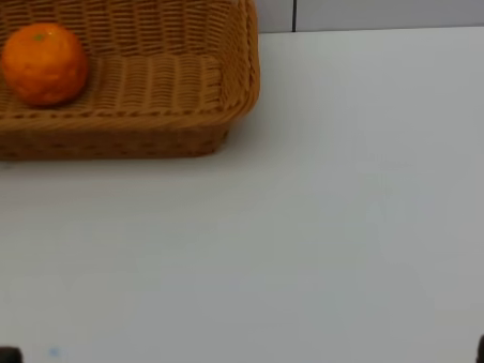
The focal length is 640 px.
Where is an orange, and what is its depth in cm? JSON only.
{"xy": [44, 63], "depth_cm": 55.7}
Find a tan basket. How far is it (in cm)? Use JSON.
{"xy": [172, 50], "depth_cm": 63.8}
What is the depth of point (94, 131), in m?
0.49
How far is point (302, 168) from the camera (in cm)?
54.2
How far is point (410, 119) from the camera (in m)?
0.58
